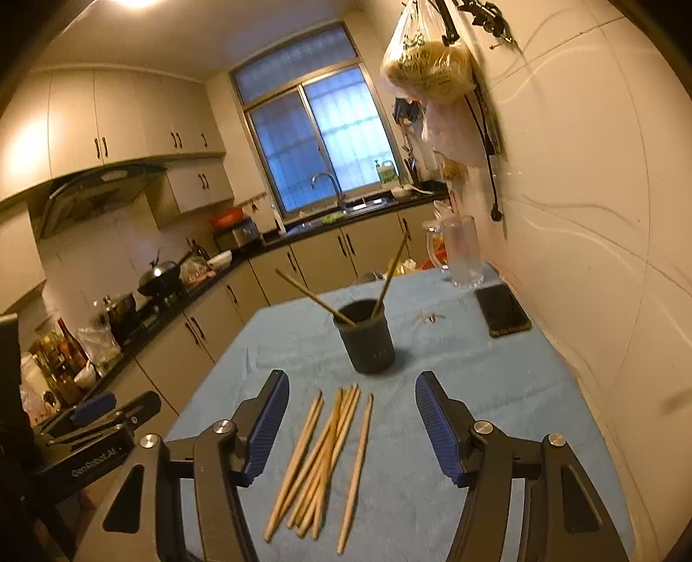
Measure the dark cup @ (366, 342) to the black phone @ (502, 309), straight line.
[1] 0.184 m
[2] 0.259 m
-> 2
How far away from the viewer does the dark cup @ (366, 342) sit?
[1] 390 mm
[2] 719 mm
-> 1
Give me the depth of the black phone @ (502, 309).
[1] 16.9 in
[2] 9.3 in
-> 1
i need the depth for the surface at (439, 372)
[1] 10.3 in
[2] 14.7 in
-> 2
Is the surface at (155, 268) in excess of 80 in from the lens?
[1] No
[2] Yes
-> 1
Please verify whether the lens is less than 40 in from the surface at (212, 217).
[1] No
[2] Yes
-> 1
